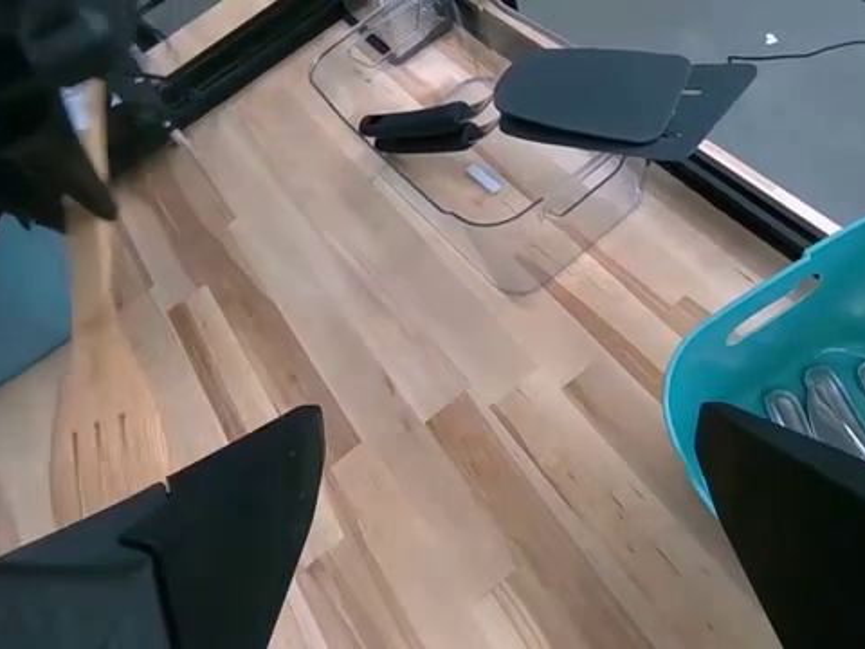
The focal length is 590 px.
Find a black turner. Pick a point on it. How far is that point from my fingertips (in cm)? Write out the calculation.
Where the fingertips would meet: pixel (521, 423), depth ≈ 10.9 cm
Black turner: pixel (600, 100), depth ≈ 37.3 cm
Ahead = object depth − fingertip depth = 37.3 − 10.9 = 26.4 cm
Right of the fingertips ≈ 7.7 cm
Down from the fingertips ≈ -16.2 cm
Total distance = √(ahead² + right² + down²) = √(26.4² + 7.7² + (-16.2)²) = 31.9 cm
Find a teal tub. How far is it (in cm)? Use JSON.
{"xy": [815, 343], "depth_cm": 36.3}
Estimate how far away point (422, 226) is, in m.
0.512
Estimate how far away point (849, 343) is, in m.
0.365
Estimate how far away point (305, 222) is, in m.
0.550
